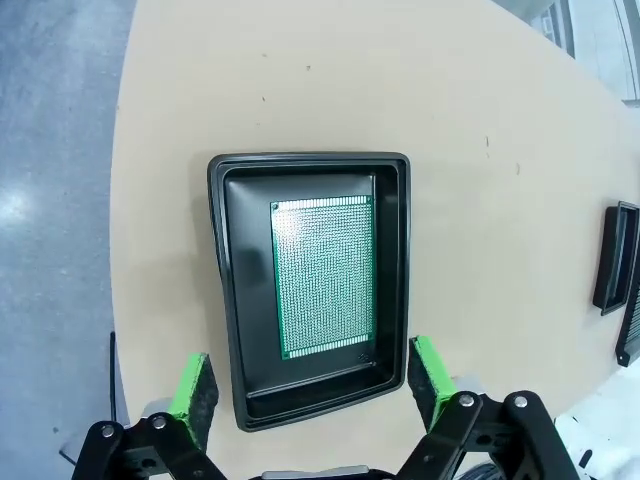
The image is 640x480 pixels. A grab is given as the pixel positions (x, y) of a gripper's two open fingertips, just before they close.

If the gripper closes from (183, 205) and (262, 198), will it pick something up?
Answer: No

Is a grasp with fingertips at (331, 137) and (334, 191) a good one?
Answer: Yes

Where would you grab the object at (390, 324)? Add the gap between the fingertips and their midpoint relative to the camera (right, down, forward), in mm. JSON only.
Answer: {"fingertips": [[193, 334], [266, 326]], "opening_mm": 52, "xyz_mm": [-61, 60, 242]}

